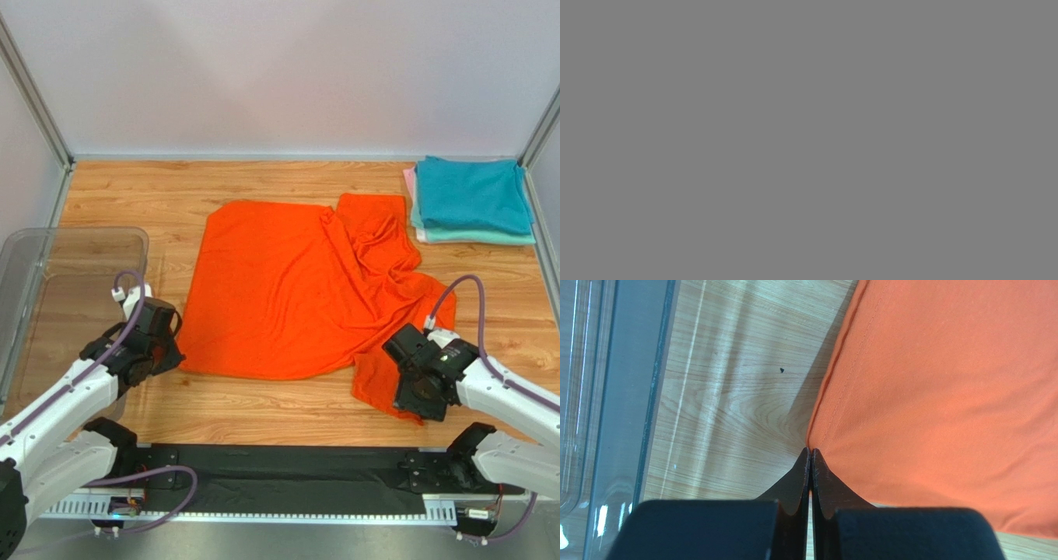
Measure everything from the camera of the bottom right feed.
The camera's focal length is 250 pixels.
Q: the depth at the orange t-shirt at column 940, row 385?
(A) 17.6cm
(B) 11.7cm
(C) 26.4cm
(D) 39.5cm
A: (A)
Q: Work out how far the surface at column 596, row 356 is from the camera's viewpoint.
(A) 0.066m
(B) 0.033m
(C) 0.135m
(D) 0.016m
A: (C)
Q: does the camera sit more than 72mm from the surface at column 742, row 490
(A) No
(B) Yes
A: (B)
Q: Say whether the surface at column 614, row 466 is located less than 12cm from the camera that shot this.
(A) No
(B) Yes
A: (A)
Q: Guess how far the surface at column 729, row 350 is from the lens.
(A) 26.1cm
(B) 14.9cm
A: (B)
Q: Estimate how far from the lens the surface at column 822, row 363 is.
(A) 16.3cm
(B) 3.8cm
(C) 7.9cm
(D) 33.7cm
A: (A)
